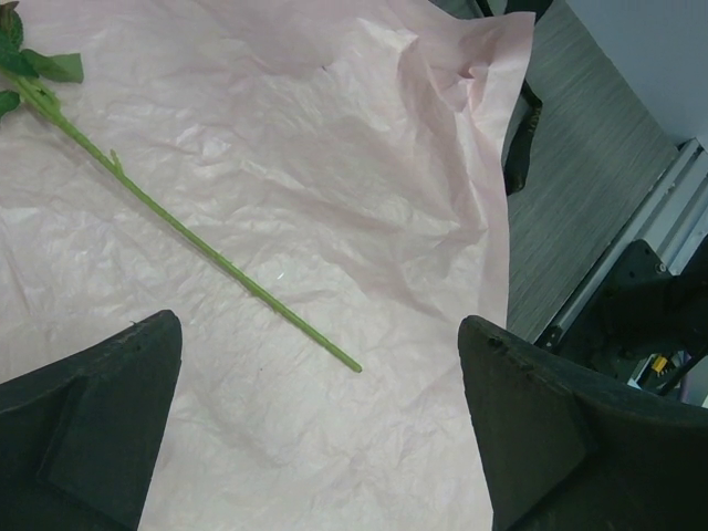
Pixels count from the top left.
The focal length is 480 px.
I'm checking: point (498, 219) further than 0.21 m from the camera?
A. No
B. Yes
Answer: B.
